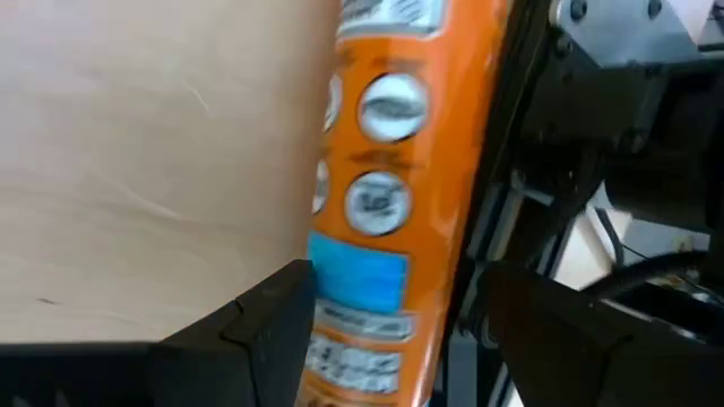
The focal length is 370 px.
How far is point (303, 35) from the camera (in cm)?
11.9
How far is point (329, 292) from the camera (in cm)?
10.1
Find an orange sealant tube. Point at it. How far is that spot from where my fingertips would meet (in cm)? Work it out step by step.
Where the fingertips would meet: at (398, 266), depth ~ 10.9 cm
Orange sealant tube: at (419, 45), depth ~ 8.9 cm
Ahead = object depth - fingertip depth = 8.9 - 10.9 = -2.0 cm
Right of the fingertips ~ 0.3 cm
Down from the fingertips ~ -5.7 cm
Distance = sqrt(ahead**2 + right**2 + down**2) = sqrt((-2.0)**2 + 0.3**2 + (-5.7)**2) = 6.0 cm
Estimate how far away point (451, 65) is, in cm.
9.1
